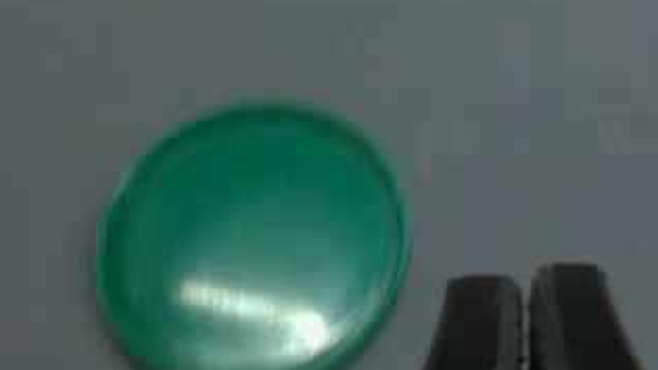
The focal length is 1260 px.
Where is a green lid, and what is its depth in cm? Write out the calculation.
Position in the image: (253, 245)
Edges: (97, 253), (408, 253)
Size in the image = 408 - 97 = 311 px
Real size ≈ 8.5 cm
Depth = focal length × real size / size in the image = 1260 × 8.5 / 311 = 34.4 cm
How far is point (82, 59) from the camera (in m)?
0.403
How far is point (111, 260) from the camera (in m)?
0.352
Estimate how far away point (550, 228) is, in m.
0.366
